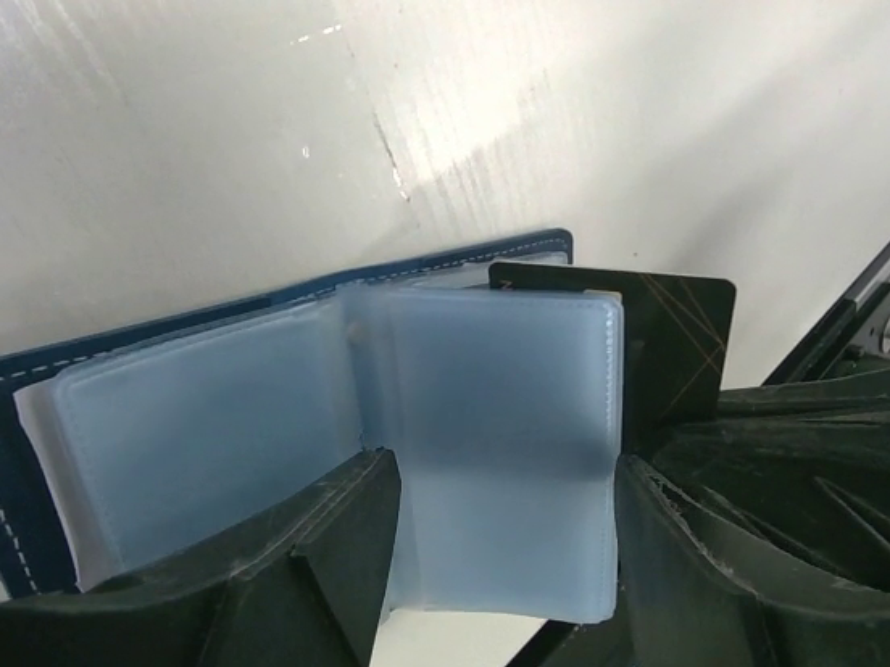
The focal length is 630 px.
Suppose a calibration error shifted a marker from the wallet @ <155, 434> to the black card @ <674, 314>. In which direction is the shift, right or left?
right
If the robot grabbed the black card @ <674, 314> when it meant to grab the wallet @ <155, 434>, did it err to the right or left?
right
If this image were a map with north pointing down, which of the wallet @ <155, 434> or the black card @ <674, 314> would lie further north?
the wallet
